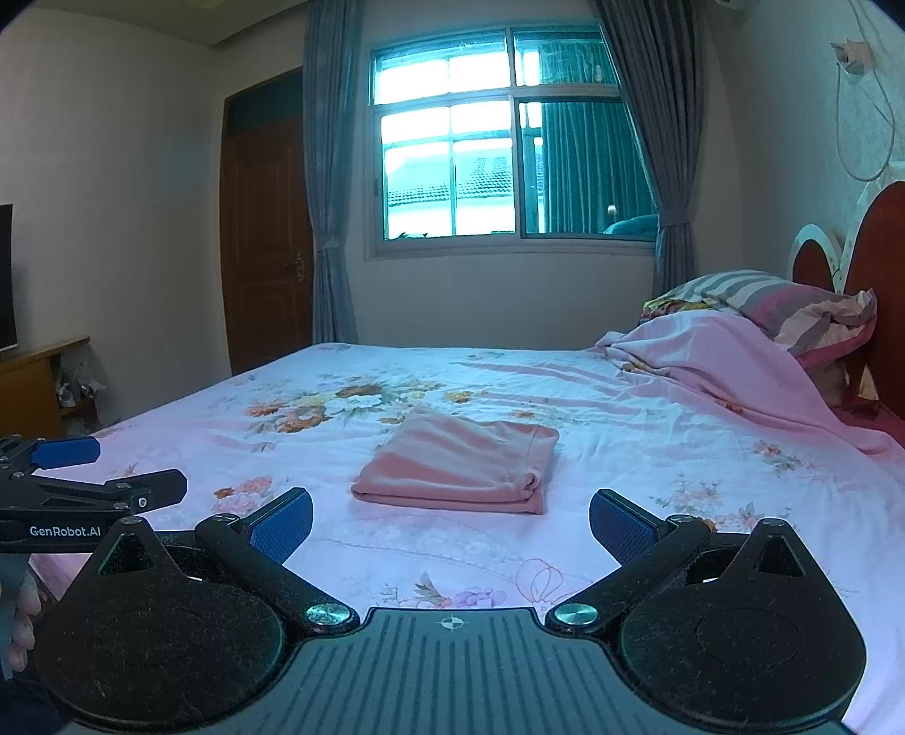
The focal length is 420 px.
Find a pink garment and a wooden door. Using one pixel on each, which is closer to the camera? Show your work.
Pink garment: at (461, 468), depth ≈ 55.6 cm
Wooden door: at (266, 243), depth ≈ 228.8 cm
Compare the depths: 55.6 < 228.8
Answer: pink garment
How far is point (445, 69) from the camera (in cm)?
186.2
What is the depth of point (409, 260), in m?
2.104
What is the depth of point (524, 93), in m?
1.771
